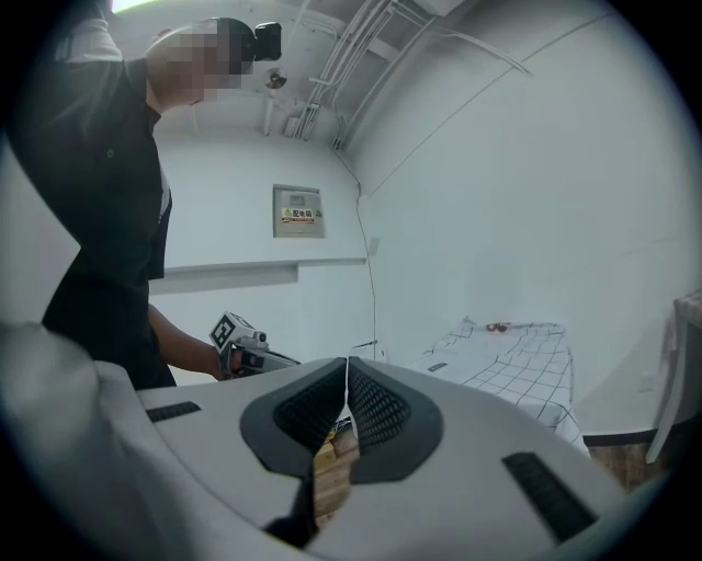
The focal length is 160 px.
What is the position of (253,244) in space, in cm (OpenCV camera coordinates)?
(-75.1, -25.1, 114.6)

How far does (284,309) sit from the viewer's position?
129.1 centimetres

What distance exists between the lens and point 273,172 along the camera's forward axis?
52.85 inches

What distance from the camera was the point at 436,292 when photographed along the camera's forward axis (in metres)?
1.11

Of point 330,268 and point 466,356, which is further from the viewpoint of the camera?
point 330,268

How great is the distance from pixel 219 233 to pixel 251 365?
49.09 inches

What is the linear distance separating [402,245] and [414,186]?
0.49m

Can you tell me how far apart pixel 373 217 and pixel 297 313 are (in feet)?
3.87

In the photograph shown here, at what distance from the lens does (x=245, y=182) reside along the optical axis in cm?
119.5

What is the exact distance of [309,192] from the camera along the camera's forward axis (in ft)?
4.99

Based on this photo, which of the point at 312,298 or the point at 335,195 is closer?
the point at 312,298

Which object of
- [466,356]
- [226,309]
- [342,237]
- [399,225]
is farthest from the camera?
[342,237]

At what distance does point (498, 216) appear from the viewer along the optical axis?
2.322 ft

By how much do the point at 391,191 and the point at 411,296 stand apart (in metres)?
0.95

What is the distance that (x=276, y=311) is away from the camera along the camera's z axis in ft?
4.14

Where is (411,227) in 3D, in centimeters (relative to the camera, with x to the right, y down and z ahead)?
(47.4, -40.3, 125.3)

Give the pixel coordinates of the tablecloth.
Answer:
(516, 356)

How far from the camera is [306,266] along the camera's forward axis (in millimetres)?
1361
